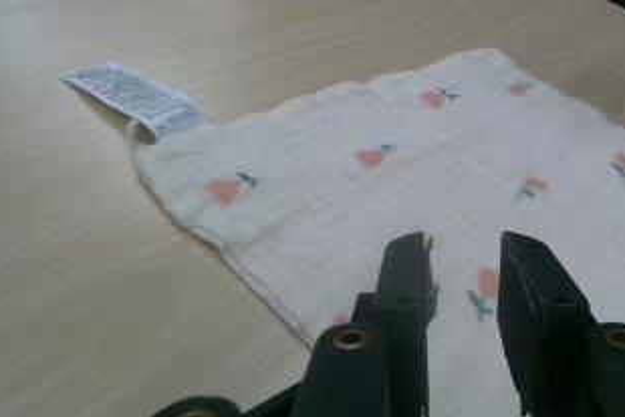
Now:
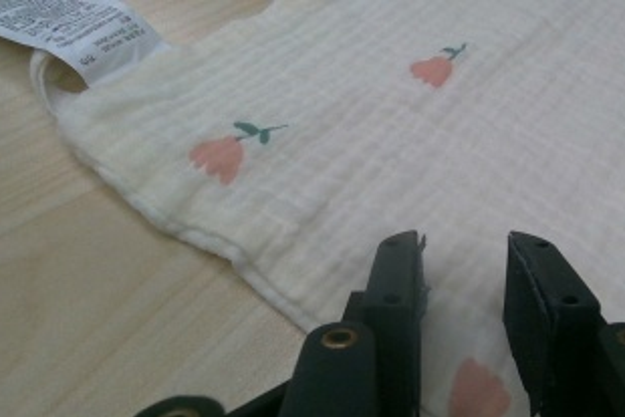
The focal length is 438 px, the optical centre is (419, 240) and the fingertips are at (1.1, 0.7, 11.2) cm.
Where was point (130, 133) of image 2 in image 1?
[175, 170]
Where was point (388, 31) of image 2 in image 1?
[349, 130]
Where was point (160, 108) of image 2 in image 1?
[195, 158]
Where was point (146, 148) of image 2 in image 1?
[182, 179]
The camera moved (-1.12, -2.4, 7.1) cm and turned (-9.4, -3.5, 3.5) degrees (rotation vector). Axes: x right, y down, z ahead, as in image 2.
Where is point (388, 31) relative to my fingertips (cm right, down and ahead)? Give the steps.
Match in image 1: (349, 130)
Lens distortion: too large to triangulate
Depth ≈ 17.1 cm
Right of the camera = (x - centre x) · depth / focal length = (388 - 419) · 17.1 / 438 = -1.2 cm
Down from the camera = (y - centre y) · depth / focal length = (31 - 240) · 17.1 / 438 = -8.2 cm
From the fingertips = (right, down, depth) - fingertips = (-1.2, -8.2, 17.1) - (1.1, 0.7, 11.2) = (-2.3, -8.9, 5.9) cm
Would the fingertips close on that exact spot? no
